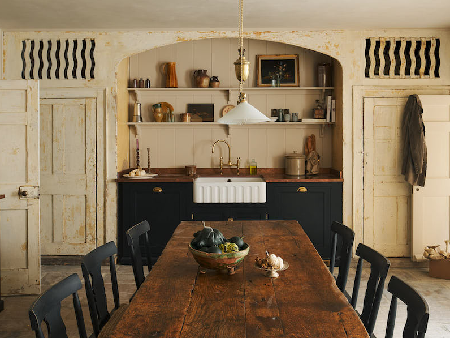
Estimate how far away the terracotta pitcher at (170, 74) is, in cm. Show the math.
Edges: (168, 62), (171, 87)
Actual size: about 34.0 cm
Apparent size = sqrt((171 - 168)^2 + (87 - 62)^2) = 25 px
Focal length: about 440 px
Depth = focal length * actual size / apparent size = 440 * 34.0 / 25 = 598.4 cm
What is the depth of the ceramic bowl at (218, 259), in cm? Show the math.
Edges: (188, 249), (248, 251)
Actual size: about 31.6 cm
Apparent size = sqrt((248 - 188)^2 + (251 - 249)^2) = 60 px
Depth = focal length * actual size / apparent size = 440 * 31.6 / 60 = 231.7 cm
